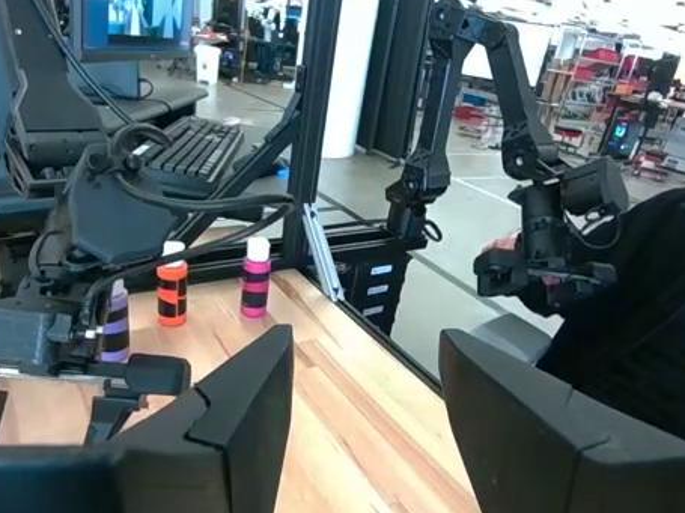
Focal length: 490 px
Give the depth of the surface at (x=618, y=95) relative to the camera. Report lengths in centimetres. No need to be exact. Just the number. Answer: 419
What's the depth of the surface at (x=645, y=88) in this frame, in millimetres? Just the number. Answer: 4096
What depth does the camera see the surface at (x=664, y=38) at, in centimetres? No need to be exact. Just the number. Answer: 398
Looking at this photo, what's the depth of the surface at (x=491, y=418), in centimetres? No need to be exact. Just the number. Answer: 8
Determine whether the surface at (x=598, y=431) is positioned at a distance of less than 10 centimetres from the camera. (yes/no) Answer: yes
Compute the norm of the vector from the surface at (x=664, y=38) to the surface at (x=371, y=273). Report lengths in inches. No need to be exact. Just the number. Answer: 173
